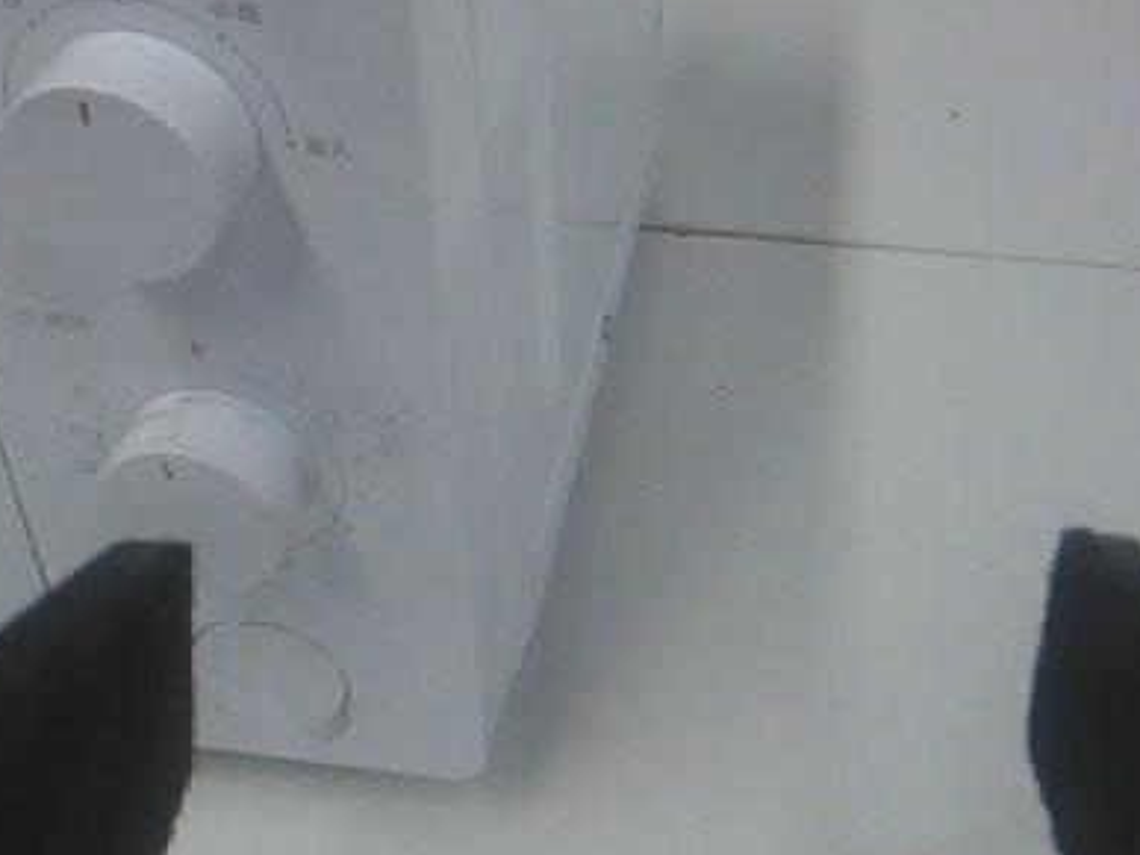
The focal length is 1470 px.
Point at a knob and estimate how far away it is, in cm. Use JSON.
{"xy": [128, 145], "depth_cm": 22.4}
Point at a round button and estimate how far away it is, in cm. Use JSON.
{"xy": [266, 676], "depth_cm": 31.8}
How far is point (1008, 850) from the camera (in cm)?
33.7
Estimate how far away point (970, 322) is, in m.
0.49
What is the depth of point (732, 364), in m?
0.48
